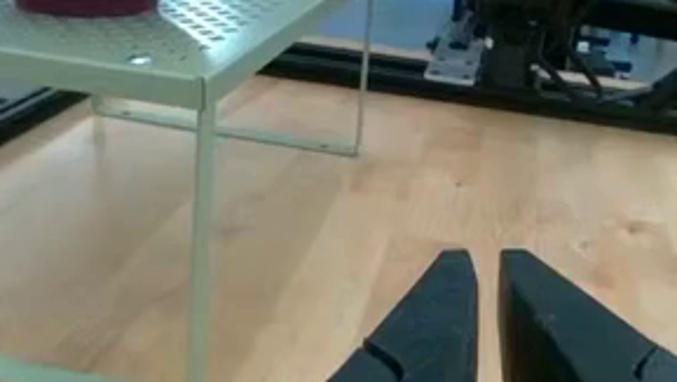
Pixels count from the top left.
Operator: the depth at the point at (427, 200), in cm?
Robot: 54.3 cm
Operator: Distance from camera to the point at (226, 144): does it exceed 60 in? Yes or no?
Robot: no
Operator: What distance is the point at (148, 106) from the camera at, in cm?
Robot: 66.0 cm
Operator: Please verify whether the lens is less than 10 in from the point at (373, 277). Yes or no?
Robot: no
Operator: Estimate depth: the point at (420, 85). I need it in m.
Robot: 0.747 m
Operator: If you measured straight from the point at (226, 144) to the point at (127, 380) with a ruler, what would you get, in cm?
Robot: 28.0 cm
